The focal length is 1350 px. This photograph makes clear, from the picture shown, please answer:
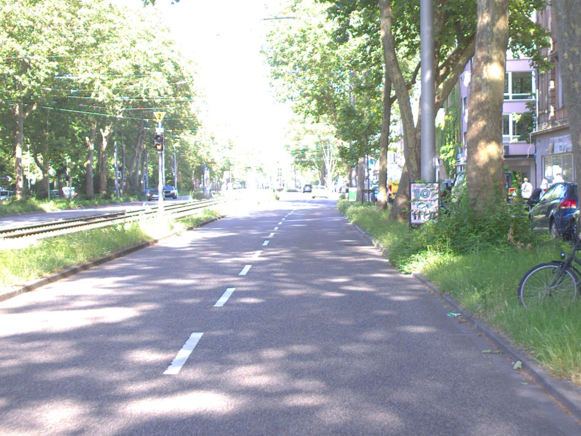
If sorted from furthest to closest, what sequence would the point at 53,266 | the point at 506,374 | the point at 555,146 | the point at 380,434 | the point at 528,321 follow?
the point at 555,146
the point at 53,266
the point at 528,321
the point at 506,374
the point at 380,434

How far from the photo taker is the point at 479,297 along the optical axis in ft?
51.4

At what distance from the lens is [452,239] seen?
22.7 metres

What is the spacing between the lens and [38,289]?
19253 millimetres

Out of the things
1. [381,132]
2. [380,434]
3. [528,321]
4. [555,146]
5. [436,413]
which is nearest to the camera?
[380,434]

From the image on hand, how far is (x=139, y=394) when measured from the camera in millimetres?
9953

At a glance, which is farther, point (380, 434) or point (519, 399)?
point (519, 399)

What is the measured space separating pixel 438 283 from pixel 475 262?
626 mm

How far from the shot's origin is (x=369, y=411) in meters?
9.14

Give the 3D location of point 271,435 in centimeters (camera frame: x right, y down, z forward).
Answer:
(-12, 133, 833)

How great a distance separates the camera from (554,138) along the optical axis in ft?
243

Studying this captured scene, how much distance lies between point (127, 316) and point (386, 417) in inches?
287

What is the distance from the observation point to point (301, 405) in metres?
9.44

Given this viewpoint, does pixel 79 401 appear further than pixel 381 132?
No

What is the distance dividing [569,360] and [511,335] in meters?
2.68

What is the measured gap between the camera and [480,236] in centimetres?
2263

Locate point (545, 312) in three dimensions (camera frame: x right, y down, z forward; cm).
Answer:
(246, 90, 1296)

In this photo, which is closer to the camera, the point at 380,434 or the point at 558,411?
the point at 380,434

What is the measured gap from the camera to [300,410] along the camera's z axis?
9.22m

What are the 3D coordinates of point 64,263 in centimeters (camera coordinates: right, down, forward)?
(-374, 74, 2238)

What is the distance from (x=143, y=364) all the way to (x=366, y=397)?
2622 mm

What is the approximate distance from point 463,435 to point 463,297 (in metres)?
8.58

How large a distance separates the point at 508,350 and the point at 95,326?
480 cm
